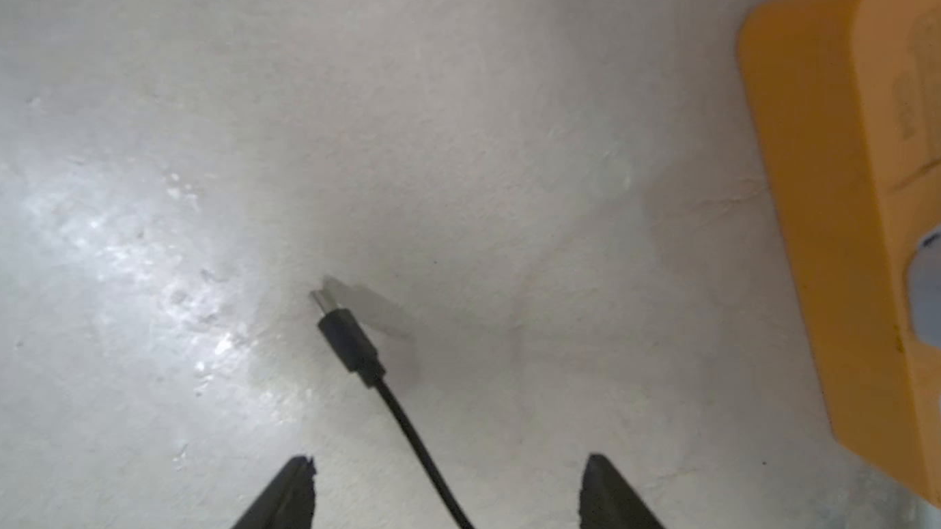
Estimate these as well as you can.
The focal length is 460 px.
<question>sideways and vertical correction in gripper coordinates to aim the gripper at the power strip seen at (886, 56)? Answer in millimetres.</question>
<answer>You'd move 98 millimetres to the right and 74 millimetres up.</answer>
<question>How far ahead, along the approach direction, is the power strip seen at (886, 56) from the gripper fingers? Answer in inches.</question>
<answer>That'd be 1.8 inches.</answer>
